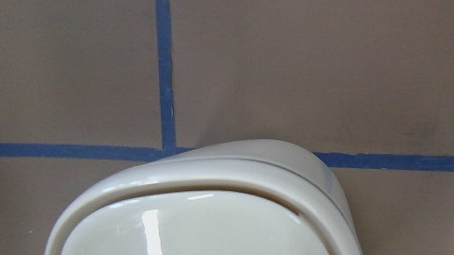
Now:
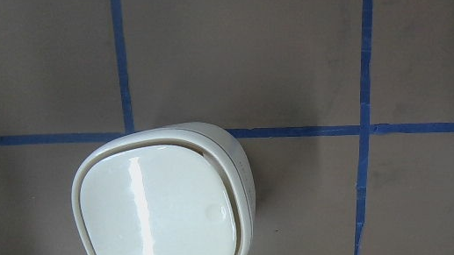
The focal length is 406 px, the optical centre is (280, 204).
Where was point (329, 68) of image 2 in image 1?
out of view
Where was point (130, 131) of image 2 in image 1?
[169, 146]
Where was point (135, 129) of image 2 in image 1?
[177, 143]
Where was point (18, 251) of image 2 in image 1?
out of view
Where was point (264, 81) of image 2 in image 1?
[384, 79]
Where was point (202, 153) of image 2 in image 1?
[298, 213]
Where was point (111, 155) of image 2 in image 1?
[117, 207]
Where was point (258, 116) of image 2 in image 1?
[368, 136]
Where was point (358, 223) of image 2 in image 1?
out of view
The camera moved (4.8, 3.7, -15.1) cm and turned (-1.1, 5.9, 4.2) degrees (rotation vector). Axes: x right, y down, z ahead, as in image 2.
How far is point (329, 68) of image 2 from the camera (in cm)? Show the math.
In image 1: out of view, so can't triangulate
Depth by eye ~ 40.1 cm
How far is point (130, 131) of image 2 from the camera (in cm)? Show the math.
In image 1: (169, 146)
Lens distortion: small
With the camera's turn undone = (169, 146) rotated by (1.1, -5.9, -4.2) degrees = (118, 146)
Parallax in y = 146 - 131 = 15 px
Pixels from centre = 146 - 204 = -58 px
Depth = (focal length * move down - pixels from centre * move ahead) / parallax = (406 * 3.7 - (-58) * (-15.1)) / 15 = (1502.2 - 875.8) / 15 = 626.4 / 15 = 41.8 cm
